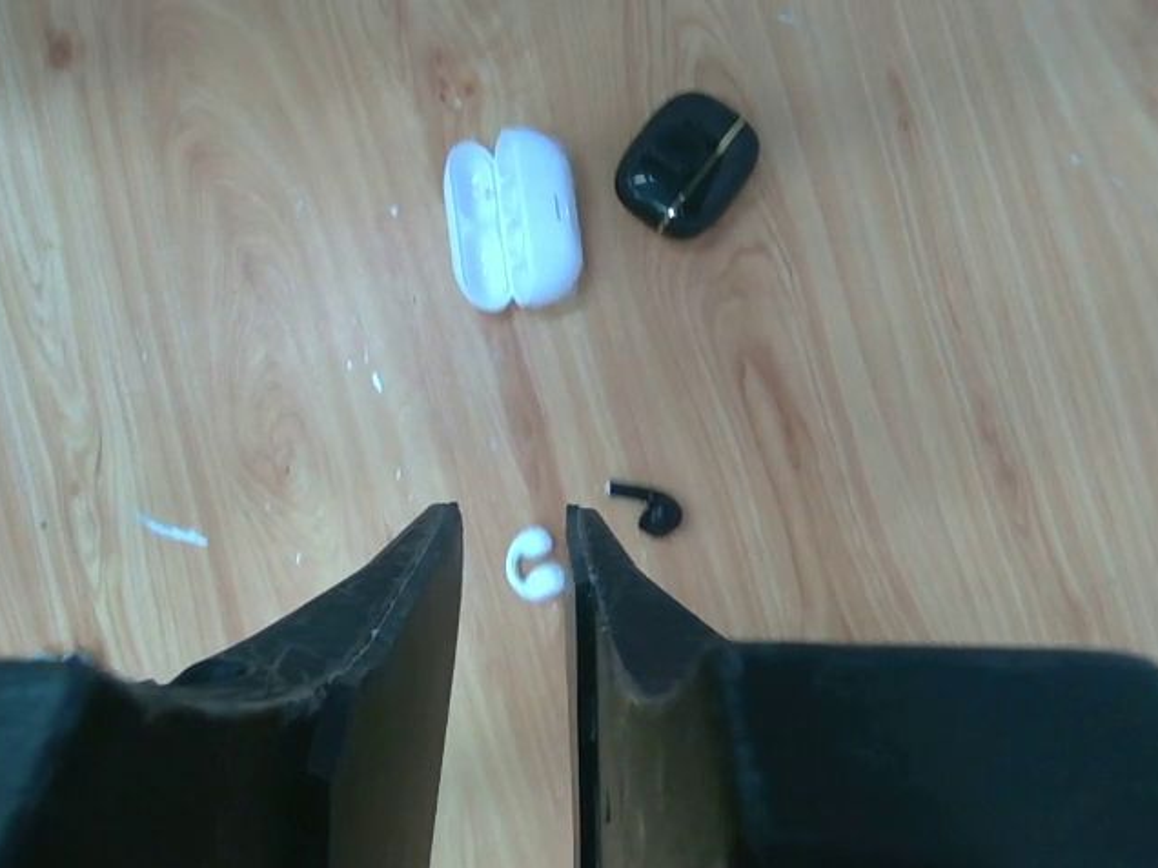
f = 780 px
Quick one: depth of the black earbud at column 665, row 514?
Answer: 30.4 centimeters from the camera.
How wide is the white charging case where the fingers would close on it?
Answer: The white charging case: about 4.9 centimeters.
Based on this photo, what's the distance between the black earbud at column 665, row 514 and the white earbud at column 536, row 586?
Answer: approx 5.8 centimeters
